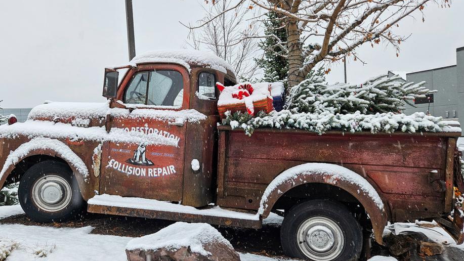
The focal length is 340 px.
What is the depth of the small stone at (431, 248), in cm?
414.8
